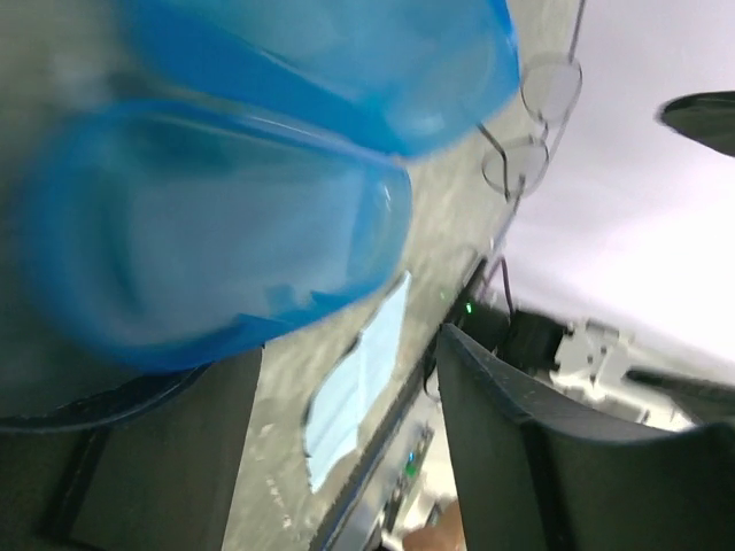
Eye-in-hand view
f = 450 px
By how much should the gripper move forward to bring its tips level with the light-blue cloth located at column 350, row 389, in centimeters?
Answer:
about 5.8 centimetres
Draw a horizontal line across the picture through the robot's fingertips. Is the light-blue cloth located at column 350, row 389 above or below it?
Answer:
below
